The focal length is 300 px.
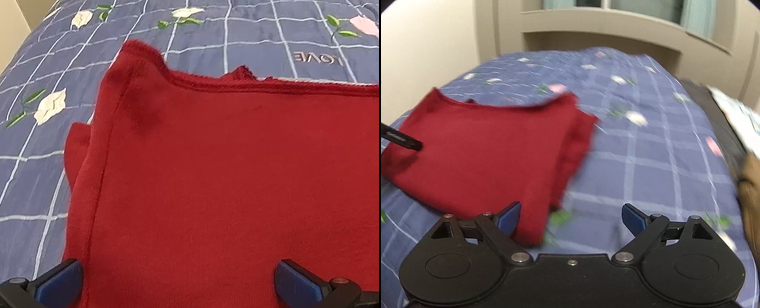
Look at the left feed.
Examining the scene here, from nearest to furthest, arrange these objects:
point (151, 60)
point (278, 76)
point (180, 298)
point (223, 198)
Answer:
point (180, 298) → point (223, 198) → point (151, 60) → point (278, 76)

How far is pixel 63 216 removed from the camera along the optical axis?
0.213m

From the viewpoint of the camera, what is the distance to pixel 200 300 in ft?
0.445

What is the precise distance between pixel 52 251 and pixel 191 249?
11.1cm

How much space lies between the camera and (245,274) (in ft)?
0.476

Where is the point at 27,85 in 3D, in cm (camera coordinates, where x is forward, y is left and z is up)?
(36.1, 21.8, 10.0)

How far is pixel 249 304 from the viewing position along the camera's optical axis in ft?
0.437

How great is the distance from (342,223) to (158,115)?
0.145 meters

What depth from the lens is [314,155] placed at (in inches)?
7.70

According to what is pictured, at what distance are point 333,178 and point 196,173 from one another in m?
0.090

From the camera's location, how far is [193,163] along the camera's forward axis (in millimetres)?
202

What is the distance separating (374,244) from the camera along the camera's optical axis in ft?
0.475

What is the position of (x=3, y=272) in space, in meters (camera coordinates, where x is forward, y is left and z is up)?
(0.190, 0.146, -0.089)

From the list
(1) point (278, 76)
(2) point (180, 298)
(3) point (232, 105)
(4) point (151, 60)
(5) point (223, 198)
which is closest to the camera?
(2) point (180, 298)

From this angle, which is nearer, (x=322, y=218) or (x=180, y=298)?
(x=180, y=298)

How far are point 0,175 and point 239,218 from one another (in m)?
0.232

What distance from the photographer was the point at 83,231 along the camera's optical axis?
0.492 feet

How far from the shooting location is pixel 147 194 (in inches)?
7.08

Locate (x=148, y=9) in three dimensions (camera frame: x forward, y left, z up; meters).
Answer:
(0.443, 0.063, 0.235)

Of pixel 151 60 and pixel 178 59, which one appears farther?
pixel 178 59

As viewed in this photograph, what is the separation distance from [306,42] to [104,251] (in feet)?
1.032

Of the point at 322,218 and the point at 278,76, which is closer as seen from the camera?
the point at 322,218
